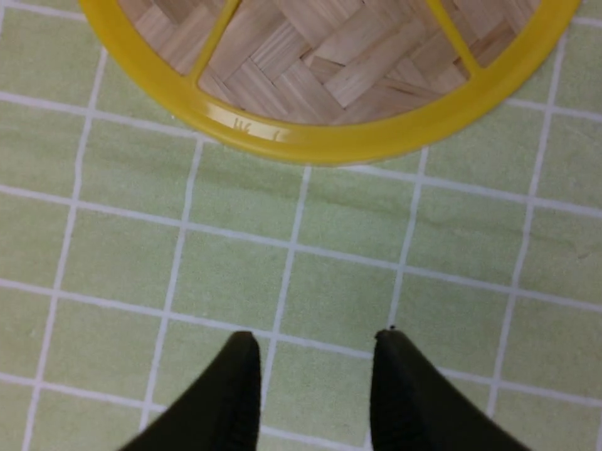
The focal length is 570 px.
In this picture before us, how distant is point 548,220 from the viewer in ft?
0.777

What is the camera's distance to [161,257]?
0.238 metres

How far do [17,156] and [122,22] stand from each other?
72 millimetres

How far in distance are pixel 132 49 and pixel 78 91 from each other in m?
0.032

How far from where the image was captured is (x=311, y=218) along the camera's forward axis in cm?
23.7

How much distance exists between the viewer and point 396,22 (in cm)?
22.3

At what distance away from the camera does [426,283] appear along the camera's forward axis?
0.237m

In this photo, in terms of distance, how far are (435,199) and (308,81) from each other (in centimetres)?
7.2

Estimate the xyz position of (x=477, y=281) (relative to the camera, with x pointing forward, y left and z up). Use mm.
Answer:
(237, -74, -24)

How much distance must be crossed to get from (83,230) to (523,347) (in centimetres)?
19.0

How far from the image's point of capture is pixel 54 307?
9.36 inches

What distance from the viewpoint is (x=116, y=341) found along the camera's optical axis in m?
0.237

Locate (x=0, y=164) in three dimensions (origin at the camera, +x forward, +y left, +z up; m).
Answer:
(0.239, 0.125, 0.026)

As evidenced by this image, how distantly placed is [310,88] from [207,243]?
76mm

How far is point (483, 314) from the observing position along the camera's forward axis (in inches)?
9.30

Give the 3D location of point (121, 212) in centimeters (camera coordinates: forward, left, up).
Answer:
(23.8, 7.5, 0.6)

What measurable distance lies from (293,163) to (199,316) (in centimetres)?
7.5

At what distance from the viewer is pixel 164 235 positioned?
0.238m
